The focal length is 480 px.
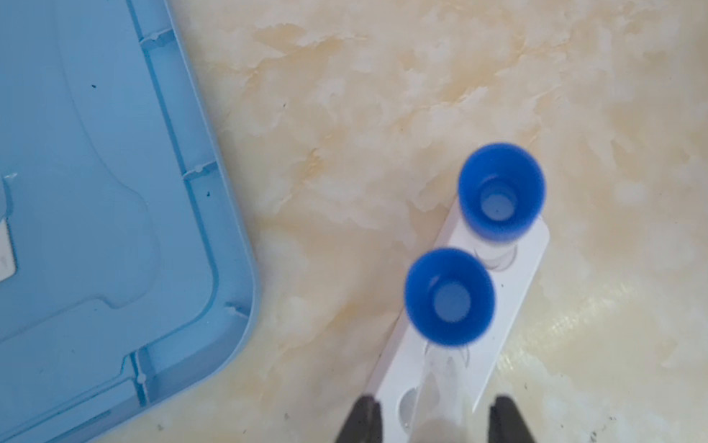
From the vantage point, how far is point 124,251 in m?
0.269

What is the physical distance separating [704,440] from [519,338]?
0.308 feet

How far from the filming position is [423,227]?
24.8cm

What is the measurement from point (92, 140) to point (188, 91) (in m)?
0.053

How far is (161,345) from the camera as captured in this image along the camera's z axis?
0.265 metres

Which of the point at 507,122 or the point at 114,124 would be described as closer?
the point at 507,122

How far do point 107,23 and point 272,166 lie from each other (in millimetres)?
122

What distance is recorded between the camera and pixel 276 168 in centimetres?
26.5

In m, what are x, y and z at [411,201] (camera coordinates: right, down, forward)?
(0.031, -0.011, 0.250)

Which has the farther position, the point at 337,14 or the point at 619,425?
the point at 337,14

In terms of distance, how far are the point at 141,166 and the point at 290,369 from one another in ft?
0.406

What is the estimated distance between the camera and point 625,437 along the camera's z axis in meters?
0.224

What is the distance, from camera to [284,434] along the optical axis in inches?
9.96

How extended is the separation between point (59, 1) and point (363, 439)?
302 mm

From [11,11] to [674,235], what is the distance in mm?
378

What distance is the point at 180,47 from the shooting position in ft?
0.859

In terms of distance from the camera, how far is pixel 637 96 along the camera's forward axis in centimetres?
23.2

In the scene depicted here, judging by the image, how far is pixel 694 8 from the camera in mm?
229

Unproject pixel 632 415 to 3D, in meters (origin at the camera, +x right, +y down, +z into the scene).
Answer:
(0.132, 0.084, 0.224)

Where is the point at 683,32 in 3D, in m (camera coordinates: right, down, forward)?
(0.180, -0.096, 0.229)
